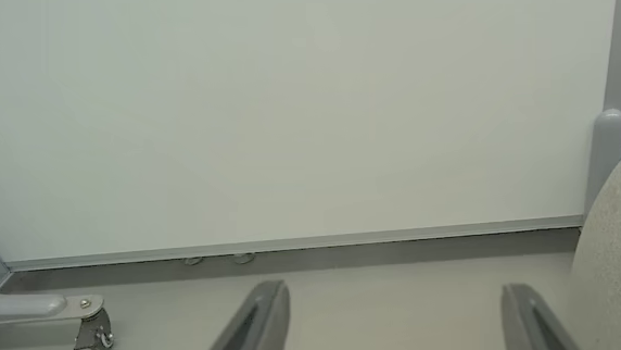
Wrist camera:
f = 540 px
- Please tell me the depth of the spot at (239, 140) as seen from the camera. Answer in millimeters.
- 818 millimeters
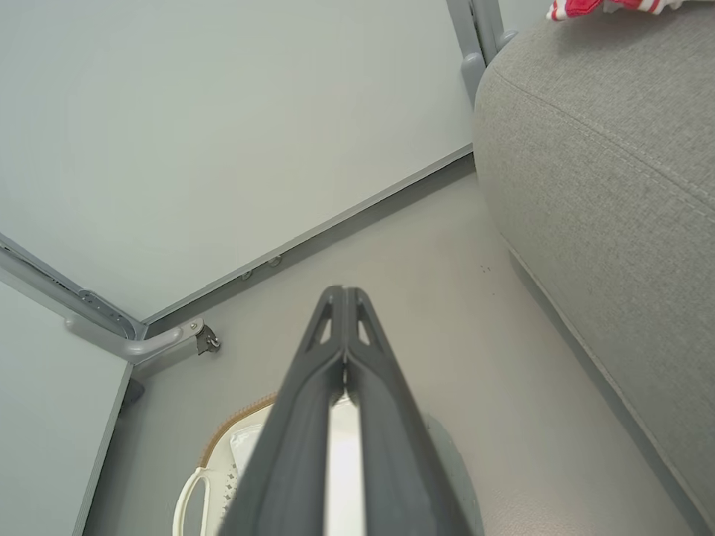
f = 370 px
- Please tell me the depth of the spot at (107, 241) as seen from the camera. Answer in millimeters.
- 818 millimeters
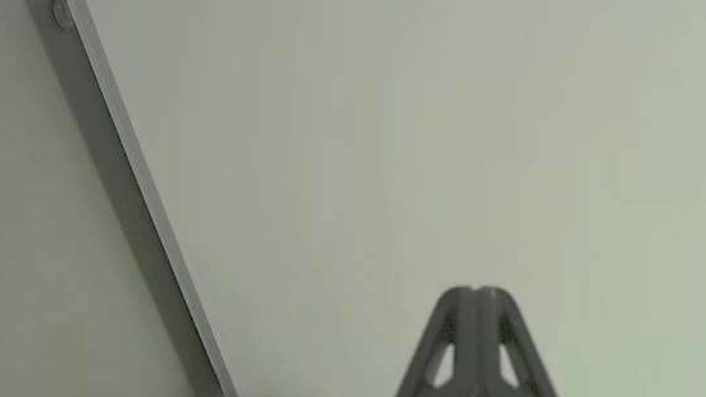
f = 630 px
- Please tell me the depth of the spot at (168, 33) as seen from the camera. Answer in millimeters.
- 766 millimeters
